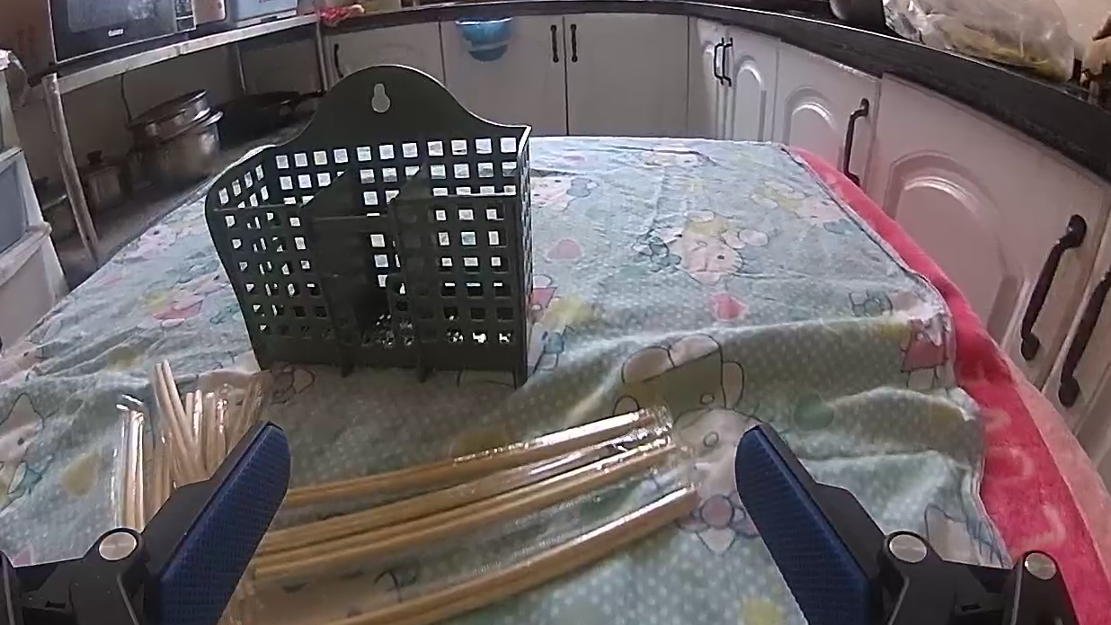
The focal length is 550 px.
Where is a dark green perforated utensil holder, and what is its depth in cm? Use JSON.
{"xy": [365, 272], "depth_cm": 29.0}
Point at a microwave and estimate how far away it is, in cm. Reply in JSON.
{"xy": [75, 8], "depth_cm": 71.6}
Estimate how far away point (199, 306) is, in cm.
39.2
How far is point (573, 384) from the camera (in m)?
0.29
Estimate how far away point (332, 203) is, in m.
0.30
